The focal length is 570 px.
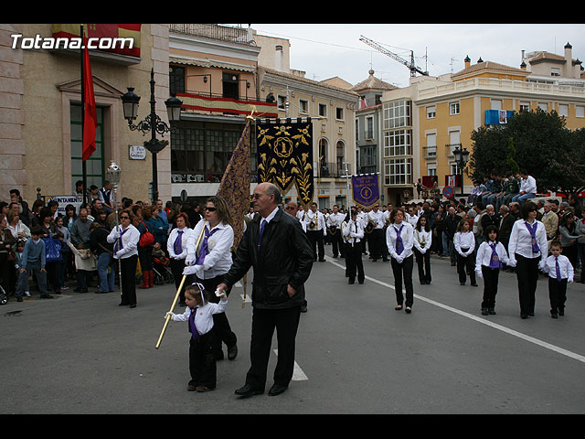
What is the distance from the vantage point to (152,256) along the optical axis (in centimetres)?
1334

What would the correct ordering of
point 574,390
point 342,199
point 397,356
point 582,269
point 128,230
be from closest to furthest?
point 574,390, point 397,356, point 128,230, point 582,269, point 342,199

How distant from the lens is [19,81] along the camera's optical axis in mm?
17516

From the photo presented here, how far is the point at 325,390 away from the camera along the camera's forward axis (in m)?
5.55

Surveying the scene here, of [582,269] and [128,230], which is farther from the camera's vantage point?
[582,269]

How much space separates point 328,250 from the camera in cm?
2492

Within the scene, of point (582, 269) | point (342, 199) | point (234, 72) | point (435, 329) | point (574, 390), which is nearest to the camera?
point (574, 390)

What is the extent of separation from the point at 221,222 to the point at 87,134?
10627mm

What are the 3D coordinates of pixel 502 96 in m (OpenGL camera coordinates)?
(19.59, 11.48, -53.69)

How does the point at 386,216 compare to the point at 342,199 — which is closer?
the point at 386,216

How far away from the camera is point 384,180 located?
62.4 metres

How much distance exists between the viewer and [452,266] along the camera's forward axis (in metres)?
17.6

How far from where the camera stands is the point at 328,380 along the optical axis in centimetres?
588

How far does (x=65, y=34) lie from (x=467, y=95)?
42533 mm

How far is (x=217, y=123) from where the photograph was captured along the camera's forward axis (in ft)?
117

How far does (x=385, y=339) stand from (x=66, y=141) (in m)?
14.8

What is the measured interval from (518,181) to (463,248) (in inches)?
262

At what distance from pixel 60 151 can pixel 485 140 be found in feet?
123

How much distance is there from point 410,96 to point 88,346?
55.4 metres

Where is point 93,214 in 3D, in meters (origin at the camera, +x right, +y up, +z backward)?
(-5.00, 0.13, -14.45)

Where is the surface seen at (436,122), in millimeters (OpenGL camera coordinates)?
(14172, 9583, -56594)

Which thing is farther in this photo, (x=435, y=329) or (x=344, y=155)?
(x=344, y=155)

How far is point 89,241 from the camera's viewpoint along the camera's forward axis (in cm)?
1296
